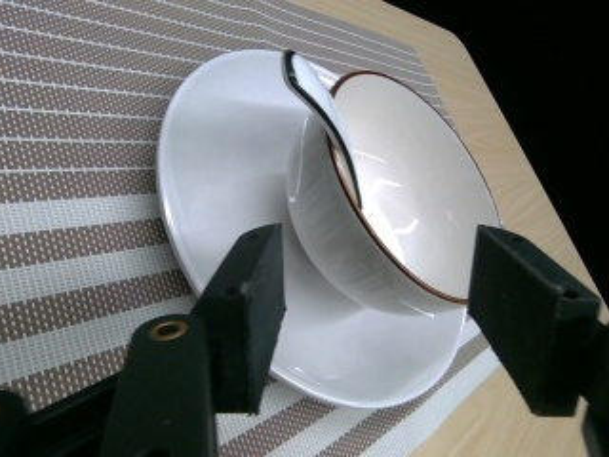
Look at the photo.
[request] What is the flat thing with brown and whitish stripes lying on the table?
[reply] It is a woven placemat.
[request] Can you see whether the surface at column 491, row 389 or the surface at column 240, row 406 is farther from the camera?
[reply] The surface at column 491, row 389.
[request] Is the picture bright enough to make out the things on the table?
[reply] Yes, the tabletop items are well lit and easy to make out, though the upper right corner is black.
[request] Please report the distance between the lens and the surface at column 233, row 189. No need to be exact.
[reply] 0.20 m.
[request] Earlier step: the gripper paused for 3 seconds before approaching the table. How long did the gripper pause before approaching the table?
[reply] It paused for 3 seconds.
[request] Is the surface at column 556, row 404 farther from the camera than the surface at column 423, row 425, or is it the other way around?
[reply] The surface at column 423, row 425.
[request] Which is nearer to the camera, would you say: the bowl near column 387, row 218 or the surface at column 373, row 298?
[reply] The surface at column 373, row 298.
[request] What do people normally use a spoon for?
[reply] A spoon is normally used for scooping up, eating or stirring food and liquids.
